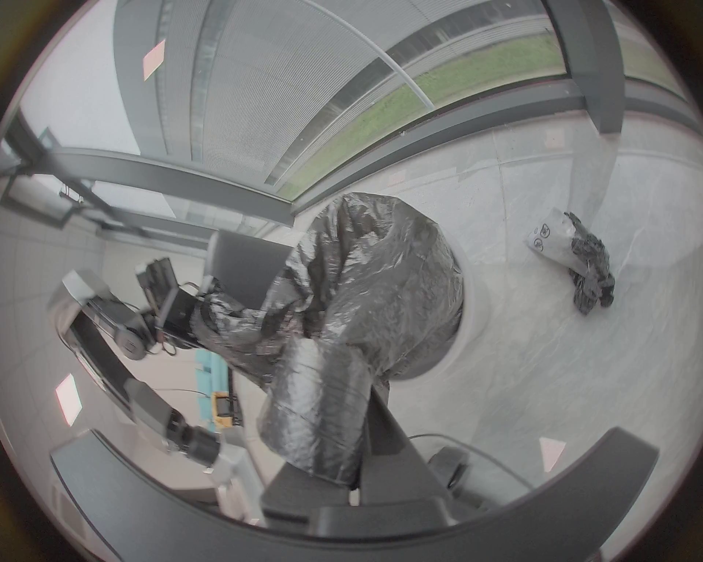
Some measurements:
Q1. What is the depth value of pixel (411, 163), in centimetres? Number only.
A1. 52.2

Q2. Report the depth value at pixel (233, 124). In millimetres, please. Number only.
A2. 499

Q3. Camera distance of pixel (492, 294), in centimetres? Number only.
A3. 33.4

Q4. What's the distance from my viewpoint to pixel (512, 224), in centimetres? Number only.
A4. 30.9

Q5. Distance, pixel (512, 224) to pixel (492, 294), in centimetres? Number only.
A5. 15.2

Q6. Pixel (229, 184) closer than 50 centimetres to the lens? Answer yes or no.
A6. No.

